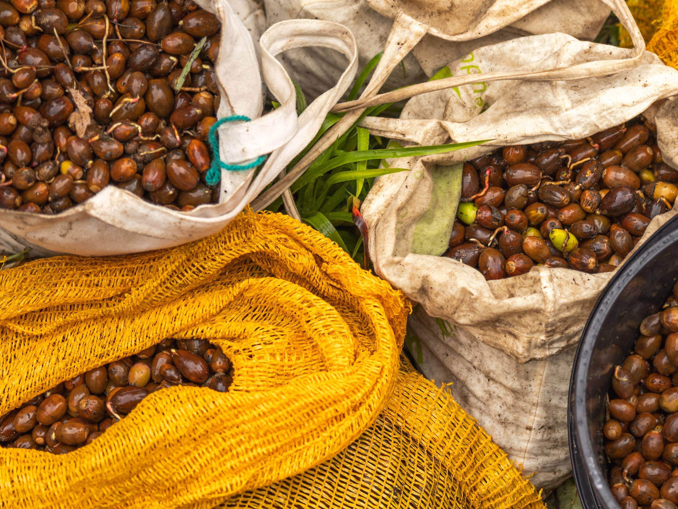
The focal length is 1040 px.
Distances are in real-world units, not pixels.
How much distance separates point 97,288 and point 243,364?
0.41 meters

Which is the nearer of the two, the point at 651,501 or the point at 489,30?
the point at 651,501

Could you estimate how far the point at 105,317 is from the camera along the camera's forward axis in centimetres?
253

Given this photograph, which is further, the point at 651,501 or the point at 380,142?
the point at 380,142

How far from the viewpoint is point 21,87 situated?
2520 millimetres

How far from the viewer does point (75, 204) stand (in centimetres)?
245

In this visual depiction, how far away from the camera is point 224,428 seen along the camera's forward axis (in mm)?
2224

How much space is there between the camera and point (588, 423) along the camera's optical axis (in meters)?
2.11

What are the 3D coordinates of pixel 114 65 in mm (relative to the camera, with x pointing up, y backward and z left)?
(420, -2503, 491)

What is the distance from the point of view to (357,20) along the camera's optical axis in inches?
105

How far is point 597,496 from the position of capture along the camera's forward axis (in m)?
2.07

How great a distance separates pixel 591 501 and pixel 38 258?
154 cm

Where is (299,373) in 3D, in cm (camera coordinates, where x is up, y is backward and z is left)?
(-27, -235, 8)

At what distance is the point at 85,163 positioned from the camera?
2.46 metres

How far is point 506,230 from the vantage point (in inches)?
96.7

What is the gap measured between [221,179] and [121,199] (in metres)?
0.28

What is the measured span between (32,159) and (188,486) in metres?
0.82

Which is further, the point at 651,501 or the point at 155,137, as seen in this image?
the point at 155,137

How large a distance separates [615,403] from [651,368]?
127mm

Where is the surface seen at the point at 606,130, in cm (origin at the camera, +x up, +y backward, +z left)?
(30, -245, -64)

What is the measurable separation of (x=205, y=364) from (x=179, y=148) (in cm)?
50
